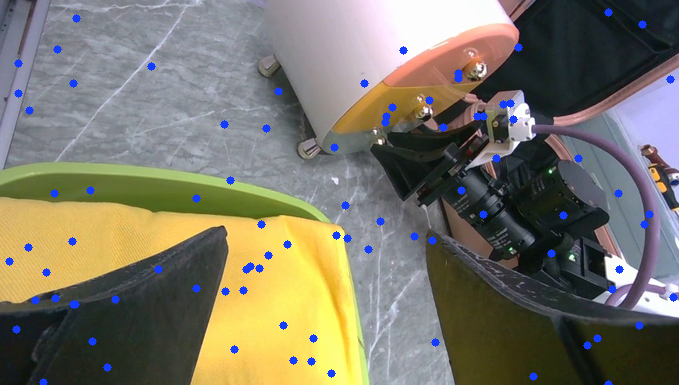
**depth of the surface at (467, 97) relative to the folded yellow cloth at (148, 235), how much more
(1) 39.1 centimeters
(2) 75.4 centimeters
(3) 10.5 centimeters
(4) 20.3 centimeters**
(1)

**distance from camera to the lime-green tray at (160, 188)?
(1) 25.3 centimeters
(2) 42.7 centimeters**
(1)

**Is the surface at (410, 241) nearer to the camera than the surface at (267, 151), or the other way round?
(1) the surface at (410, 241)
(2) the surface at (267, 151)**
(2)

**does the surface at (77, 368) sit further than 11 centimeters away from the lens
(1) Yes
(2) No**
(2)

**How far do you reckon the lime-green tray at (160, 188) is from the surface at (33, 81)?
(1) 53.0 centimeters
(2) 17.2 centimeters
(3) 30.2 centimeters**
(2)

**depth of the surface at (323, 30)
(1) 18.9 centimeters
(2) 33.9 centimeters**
(2)

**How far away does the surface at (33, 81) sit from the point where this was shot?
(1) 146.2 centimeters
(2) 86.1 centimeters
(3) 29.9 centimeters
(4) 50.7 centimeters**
(3)

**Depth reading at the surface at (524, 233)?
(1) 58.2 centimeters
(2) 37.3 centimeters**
(2)

